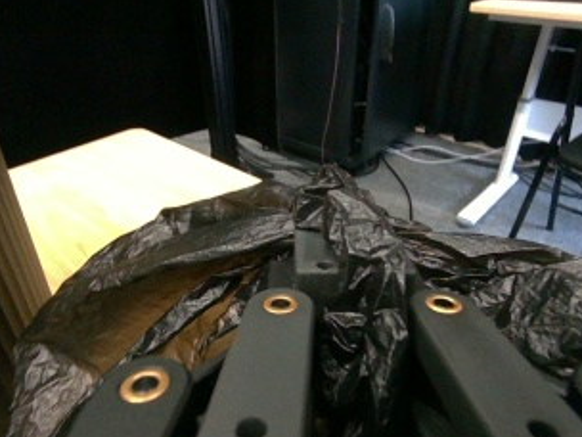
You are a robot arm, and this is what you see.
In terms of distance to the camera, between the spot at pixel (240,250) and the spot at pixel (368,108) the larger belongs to the spot at pixel (368,108).
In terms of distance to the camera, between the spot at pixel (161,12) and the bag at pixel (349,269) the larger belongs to the spot at pixel (161,12).
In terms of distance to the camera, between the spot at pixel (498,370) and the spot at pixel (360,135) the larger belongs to the spot at pixel (360,135).
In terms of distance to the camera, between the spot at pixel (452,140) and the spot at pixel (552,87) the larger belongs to the spot at pixel (452,140).
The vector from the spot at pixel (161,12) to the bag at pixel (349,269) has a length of 164 centimetres.
